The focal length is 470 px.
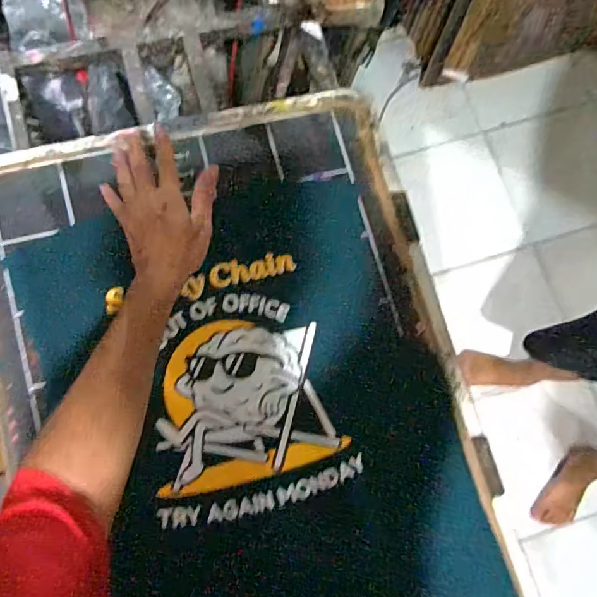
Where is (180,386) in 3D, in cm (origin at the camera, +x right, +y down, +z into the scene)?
(-15.6, 11.6, 59.8)

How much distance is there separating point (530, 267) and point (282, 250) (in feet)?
4.312

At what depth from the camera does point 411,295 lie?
713mm

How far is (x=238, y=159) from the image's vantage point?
0.715 meters

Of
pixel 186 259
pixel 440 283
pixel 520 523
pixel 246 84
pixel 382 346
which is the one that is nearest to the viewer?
pixel 186 259

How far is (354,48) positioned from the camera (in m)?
1.198

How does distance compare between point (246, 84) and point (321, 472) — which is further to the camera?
point (246, 84)

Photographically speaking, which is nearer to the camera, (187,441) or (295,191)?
(187,441)

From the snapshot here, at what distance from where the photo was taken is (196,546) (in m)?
0.544

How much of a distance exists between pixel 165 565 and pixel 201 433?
0.169 metres

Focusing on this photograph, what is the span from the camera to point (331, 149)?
757mm

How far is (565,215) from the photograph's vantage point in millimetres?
1866

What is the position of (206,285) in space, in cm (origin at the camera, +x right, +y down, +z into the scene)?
(-12.9, -1.6, 64.8)

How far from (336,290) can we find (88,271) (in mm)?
345

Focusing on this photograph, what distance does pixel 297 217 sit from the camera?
0.714m

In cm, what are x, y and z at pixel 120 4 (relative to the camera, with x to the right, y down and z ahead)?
(-28.5, -45.3, 77.1)

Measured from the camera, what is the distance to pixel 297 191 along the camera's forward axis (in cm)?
72.7

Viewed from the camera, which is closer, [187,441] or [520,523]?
[187,441]

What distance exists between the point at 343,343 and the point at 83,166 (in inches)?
17.12

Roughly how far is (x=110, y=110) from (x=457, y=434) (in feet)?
2.733

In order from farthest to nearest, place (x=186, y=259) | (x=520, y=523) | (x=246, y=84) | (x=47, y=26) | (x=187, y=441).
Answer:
1. (x=520, y=523)
2. (x=246, y=84)
3. (x=47, y=26)
4. (x=187, y=441)
5. (x=186, y=259)

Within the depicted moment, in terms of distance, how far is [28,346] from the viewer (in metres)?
0.564

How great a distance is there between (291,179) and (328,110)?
4.91 inches
